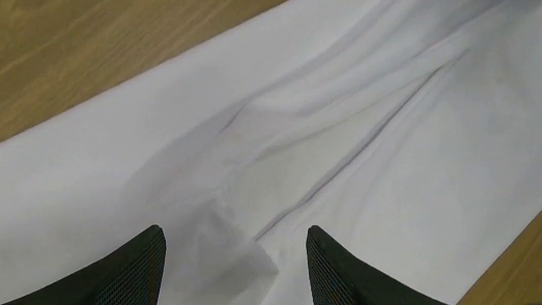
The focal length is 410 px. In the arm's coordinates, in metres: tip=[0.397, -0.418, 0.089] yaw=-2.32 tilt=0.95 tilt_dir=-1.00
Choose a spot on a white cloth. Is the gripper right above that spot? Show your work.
White cloth: pixel (394, 110)
Spot straight below the gripper: (198, 224)
Offset right in the image ≈ 0.121 m
Offset up in the image ≈ 0.066 m
Image right, in the arm's axes = (cos(yaw), sin(yaw)) = (cos(-2.32), sin(-2.32)) = (-0.681, -0.732)
Image up, in the arm's axes = (-sin(yaw), cos(yaw)) = (0.732, -0.681)
Move = offset right * image right + offset up * image up = 0.121 * (-0.681, -0.732) + 0.066 * (0.732, -0.681) = (-0.034, -0.134) m
New position = tip + move = (0.397, -0.418) + (-0.034, -0.134) = (0.363, -0.552) m
Distance to move = sqrt((-0.034)^2 + (-0.134)^2) = 0.138 m
Lined up (within 0.02 m)? 0.138 >= 0.02, so no
